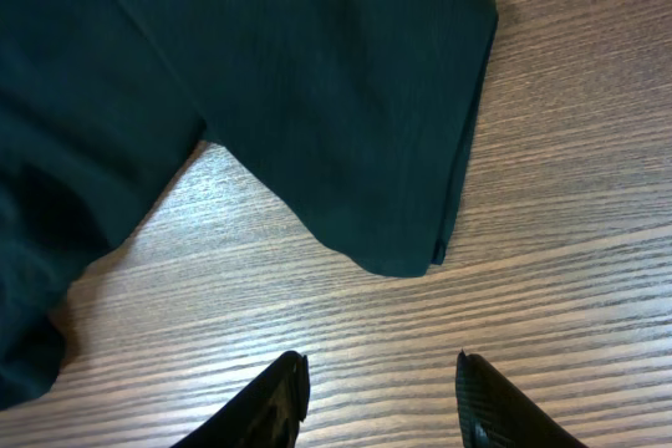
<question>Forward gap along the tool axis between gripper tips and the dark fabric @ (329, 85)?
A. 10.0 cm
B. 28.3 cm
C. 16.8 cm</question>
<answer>A</answer>
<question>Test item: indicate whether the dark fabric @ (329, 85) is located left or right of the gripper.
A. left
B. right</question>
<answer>A</answer>
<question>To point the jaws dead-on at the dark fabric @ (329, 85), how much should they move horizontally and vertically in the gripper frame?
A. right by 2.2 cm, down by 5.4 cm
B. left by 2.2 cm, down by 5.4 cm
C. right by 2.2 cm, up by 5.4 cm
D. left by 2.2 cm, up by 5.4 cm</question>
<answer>D</answer>
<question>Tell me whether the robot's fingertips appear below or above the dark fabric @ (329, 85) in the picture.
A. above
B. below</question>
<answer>B</answer>
